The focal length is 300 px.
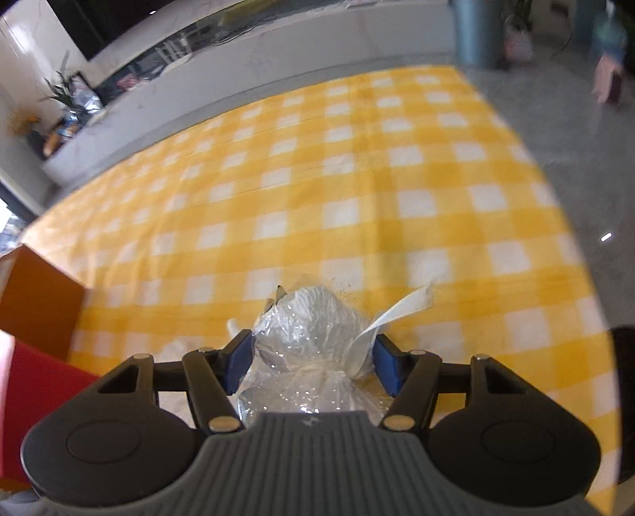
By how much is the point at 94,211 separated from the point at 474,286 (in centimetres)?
53.5

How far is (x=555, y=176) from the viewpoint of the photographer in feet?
2.055

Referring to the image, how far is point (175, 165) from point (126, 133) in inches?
67.85

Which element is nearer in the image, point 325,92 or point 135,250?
point 135,250

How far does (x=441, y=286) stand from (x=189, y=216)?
24.9cm

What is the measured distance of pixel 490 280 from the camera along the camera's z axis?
175 mm

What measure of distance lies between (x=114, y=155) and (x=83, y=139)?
0.318 m

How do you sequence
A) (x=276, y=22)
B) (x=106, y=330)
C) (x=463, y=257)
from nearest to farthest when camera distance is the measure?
1. (x=463, y=257)
2. (x=106, y=330)
3. (x=276, y=22)

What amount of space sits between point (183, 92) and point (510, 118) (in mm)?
1595

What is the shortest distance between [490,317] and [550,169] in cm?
82.9

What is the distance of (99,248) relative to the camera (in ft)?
1.089

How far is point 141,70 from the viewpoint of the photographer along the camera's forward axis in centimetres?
136.8

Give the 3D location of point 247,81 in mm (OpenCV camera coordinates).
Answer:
(-349, -978, 1323)

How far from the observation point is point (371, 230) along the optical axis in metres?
0.220

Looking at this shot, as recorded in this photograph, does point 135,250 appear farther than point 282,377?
Yes

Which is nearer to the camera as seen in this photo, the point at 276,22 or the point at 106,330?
the point at 106,330

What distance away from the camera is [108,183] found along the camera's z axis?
16.90 inches

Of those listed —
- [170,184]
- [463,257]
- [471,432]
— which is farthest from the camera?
[170,184]

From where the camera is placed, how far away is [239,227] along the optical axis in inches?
10.28

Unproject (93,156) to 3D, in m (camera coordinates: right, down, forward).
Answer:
(-1.633, -0.821, 1.647)

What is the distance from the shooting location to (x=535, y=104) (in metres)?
0.785

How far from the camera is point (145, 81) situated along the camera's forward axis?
1325 millimetres

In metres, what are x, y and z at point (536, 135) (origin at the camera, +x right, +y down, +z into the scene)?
(0.749, -0.443, 0.714)
